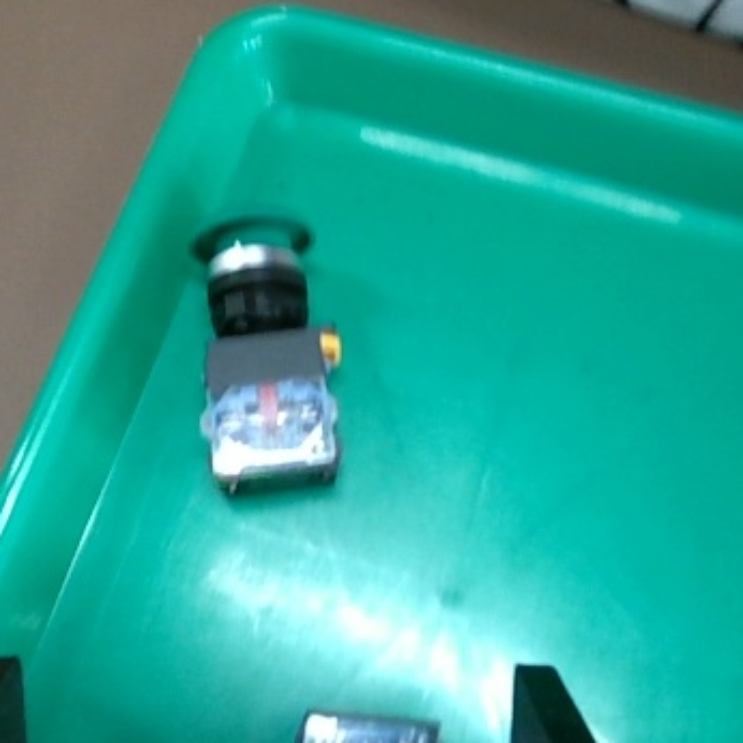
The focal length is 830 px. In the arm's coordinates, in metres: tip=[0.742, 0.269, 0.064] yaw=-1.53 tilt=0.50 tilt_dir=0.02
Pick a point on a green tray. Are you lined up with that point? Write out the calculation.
Green tray: at (660, 376)
Going straight down, the gripper lands at: (287, 694)
Offset right in the picture ~ 0.116 m
Offset up in the picture ~ 0.091 m
Picture right, in the arm's axes = (cos(yaw), sin(yaw)) = (cos(-1.53), sin(-1.53)) = (0.041, -0.999)
Picture up, in the arm's axes = (-sin(yaw), cos(yaw)) = (0.999, 0.041)
Move = offset right * picture right + offset up * picture up = 0.116 * (0.041, -0.999) + 0.091 * (0.999, 0.041) = (0.096, -0.112) m
Target = tip + move = (0.742, 0.269) + (0.096, -0.112) = (0.838, 0.157) m
Length of the move = sqrt(0.096**2 + (-0.112)**2) = 0.148 m
Lined up (within 0.02 m)? 0.148 >= 0.02, so no
